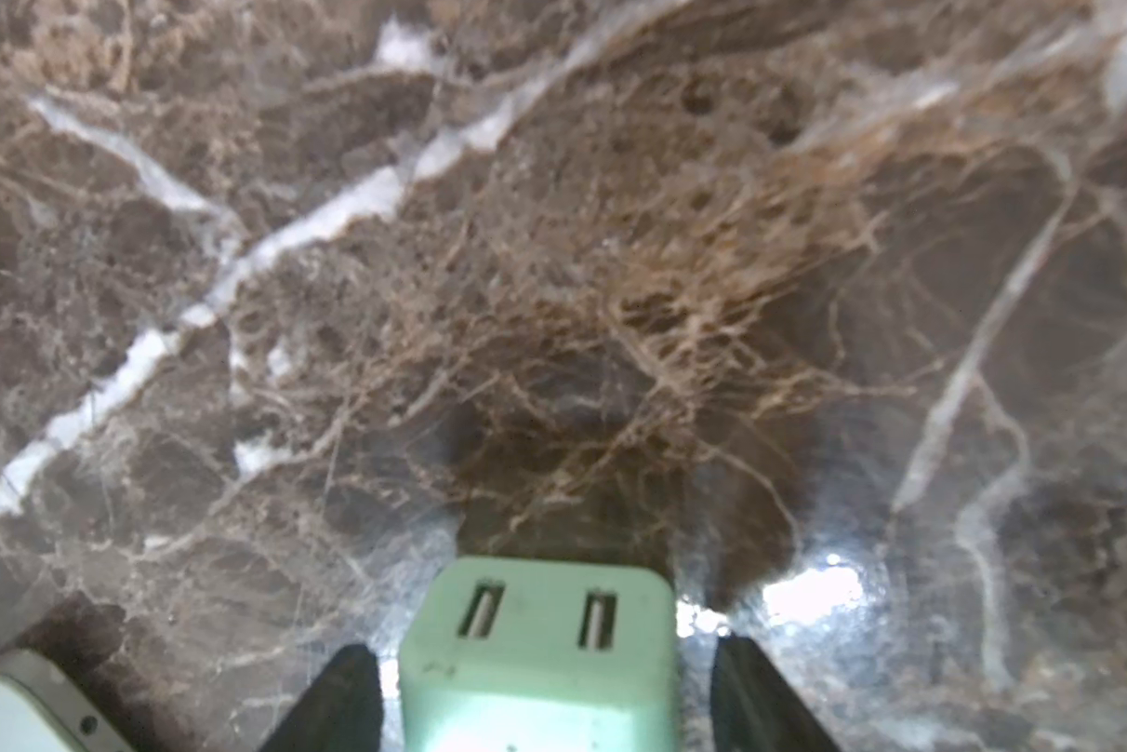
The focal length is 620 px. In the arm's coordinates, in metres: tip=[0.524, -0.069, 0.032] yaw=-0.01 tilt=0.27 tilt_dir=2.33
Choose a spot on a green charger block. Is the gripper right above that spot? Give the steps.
Green charger block: pixel (540, 732)
Going straight down, the gripper lands at: (548, 675)
Gap right in the picture ~ 0.001 m
Gap up in the picture ~ 0.003 m
Picture right, in the arm's axes = (cos(yaw), sin(yaw)) = (cos(-0.01), sin(-0.01)) = (1.000, -0.010)
Picture up, in the arm's axes = (-sin(yaw), cos(yaw)) = (0.010, 1.000)
Move = gap right * picture right + gap up * picture up = 0.001 * (1.000, -0.010) + 0.003 * (0.010, 1.000) = (0.001, 0.003) m
Goal = tip + move = (0.524, -0.069) + (0.001, 0.003) = (0.525, -0.066) m
Distance to move = sqrt(0.001**2 + 0.003**2) = 0.003 m
Lined up (within 0.02 m)? 0.003 < 0.02, so yes
